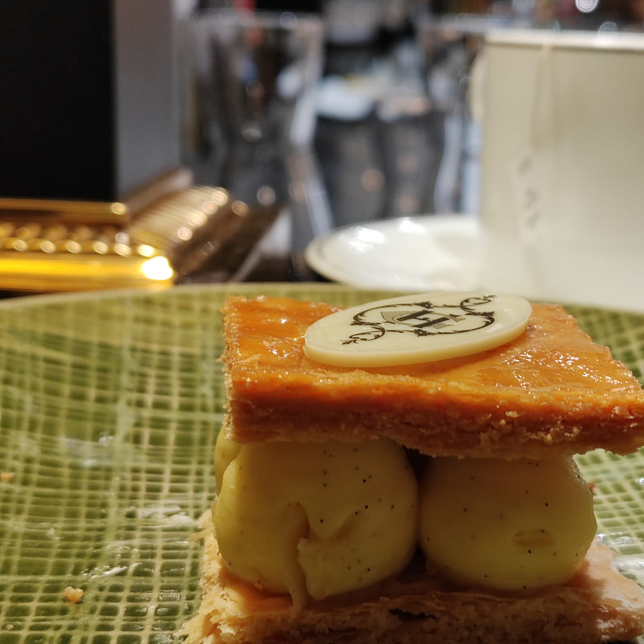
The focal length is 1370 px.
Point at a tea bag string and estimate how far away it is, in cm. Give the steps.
Position in the image: (548, 180)
Opposite edges: (538, 291), (546, 42)
Size in pixels = sqrt((546 - 538)^2 + (291 - 42)^2) = 249 px
True size: about 5.6 cm
Depth = focal length * true size / size in pixels = 1370 * 5.6 / 249 = 30.8 cm
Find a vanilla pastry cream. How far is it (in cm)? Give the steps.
Position in the image: (392, 514)
Opposite edges: (215, 512), (593, 525)
Size in pixels = sqrt((593 - 215)^2 + (525 - 512)^2) = 378 px
True size: about 5.4 cm
Depth = focal length * true size / size in pixels = 1370 * 5.4 / 378 = 19.6 cm
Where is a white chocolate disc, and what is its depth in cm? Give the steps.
Position in the image: (416, 329)
Opposite edges: (304, 344), (529, 313)
Size in pixels = sqrt((529 - 304)^2 + (344 - 313)^2) = 227 px
True size: about 3.3 cm
Depth = focal length * true size / size in pixels = 1370 * 3.3 / 227 = 19.9 cm
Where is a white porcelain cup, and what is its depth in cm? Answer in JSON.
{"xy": [631, 167], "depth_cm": 29.8}
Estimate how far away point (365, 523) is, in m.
0.19
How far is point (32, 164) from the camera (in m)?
0.30
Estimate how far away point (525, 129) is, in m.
0.31
